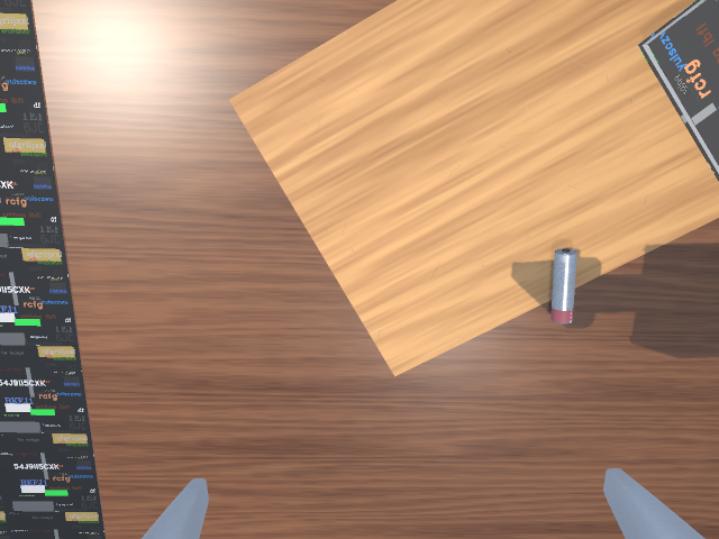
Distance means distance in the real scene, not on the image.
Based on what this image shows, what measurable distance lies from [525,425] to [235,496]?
0.757ft

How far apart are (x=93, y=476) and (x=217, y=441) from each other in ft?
4.166

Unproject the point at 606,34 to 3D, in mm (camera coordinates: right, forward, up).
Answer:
(149, 358, 142)

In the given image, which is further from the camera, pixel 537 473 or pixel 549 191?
pixel 537 473

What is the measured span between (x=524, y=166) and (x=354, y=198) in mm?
111

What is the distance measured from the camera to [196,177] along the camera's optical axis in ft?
1.253

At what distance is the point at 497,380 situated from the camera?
17.14 inches

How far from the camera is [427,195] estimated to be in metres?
0.389

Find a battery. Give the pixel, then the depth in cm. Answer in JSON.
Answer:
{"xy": [563, 285], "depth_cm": 39.7}

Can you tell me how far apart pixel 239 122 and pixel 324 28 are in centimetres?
7.7

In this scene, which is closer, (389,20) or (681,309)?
(389,20)

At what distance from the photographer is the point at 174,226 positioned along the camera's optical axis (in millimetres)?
392

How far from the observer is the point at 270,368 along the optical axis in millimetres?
428

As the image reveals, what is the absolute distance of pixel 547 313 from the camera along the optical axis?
0.419 metres

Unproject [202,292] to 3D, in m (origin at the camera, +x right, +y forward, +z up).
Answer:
(-0.108, 0.408, -0.016)

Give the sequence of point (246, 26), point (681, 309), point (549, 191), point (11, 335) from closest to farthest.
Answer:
1. point (246, 26)
2. point (549, 191)
3. point (681, 309)
4. point (11, 335)

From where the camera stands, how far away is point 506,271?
0.407 meters

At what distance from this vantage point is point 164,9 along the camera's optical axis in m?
0.349
